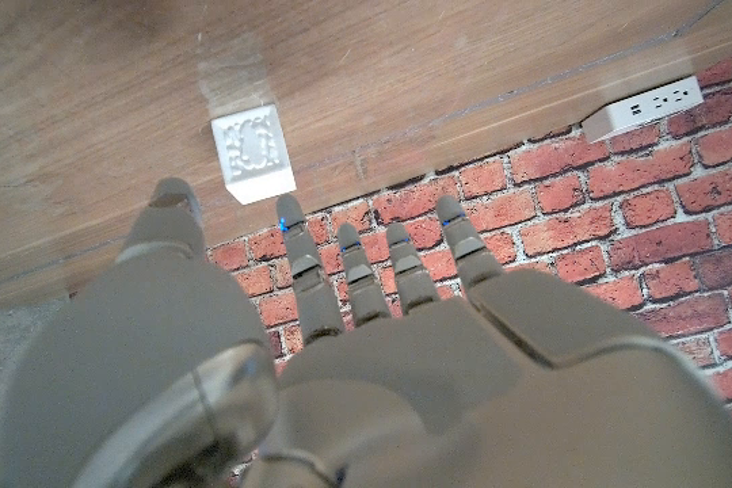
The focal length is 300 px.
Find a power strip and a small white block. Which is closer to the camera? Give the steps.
Power strip: pixel (675, 96), depth ~ 50.0 cm
Small white block: pixel (247, 130), depth ~ 23.9 cm
Compare the depths: 23.9 < 50.0
Closer to the camera: small white block
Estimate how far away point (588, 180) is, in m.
0.597
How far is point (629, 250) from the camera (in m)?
0.589
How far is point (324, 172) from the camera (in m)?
0.441
